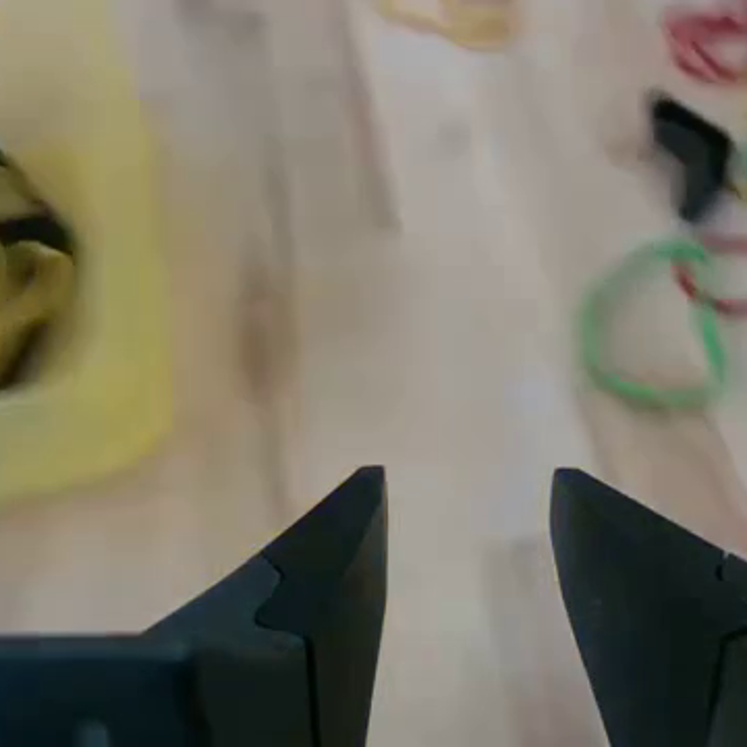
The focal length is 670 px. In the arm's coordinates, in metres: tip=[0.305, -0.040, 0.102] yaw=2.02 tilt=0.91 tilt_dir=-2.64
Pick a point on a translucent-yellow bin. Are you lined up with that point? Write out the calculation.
Translucent-yellow bin: pixel (5, 71)
Where the gripper would land if lowered straight down: (470, 628)
Offset right in the image: about -0.184 m
Offset up in the image: about 0.215 m
Image right, in the arm's axes = (cos(yaw), sin(yaw)) = (cos(2.02), sin(2.02)) = (-0.434, 0.901)
Image up, in the arm's axes = (-sin(yaw), cos(yaw)) = (-0.901, -0.434)
Move = offset right * image right + offset up * image up = -0.184 * (-0.434, 0.901) + 0.215 * (-0.901, -0.434) = (-0.114, -0.259) m
Goal = tip + move = (0.305, -0.040) + (-0.114, -0.259) = (0.191, -0.299) m
Length of the move = sqrt((-0.114)^2 + (-0.259)^2) = 0.283 m
Lined up (within 0.02 m)? 0.283 >= 0.02, so no
